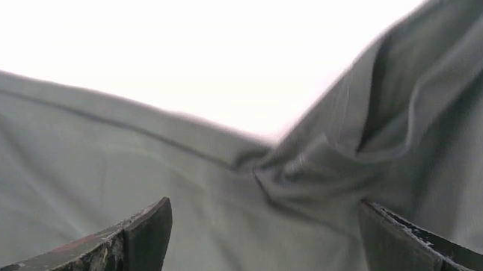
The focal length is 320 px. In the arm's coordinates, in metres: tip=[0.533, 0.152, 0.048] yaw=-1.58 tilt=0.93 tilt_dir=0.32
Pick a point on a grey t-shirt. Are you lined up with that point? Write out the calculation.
Grey t-shirt: at (445, 131)
Where the gripper would land if it went straight down: (282, 200)
Offset right in the picture ≈ 0.077 m
Offset up in the picture ≈ 0.035 m
Picture right, in the arm's axes = (cos(yaw), sin(yaw)) = (cos(-1.58), sin(-1.58)) = (-0.009, -1.000)
Picture up, in the arm's axes = (-sin(yaw), cos(yaw)) = (1.000, -0.009)
Move = offset right · picture right + offset up · picture up = 0.077 · (-0.009, -1.000) + 0.035 · (1.000, -0.009) = (0.034, -0.077) m
Target = tip + move = (0.533, 0.152) + (0.034, -0.077) = (0.567, 0.075) m
Length of the move = √(0.034² + (-0.077)²) = 0.084 m
Lined up (within 0.02 m)? 0.084 ≥ 0.02, so no
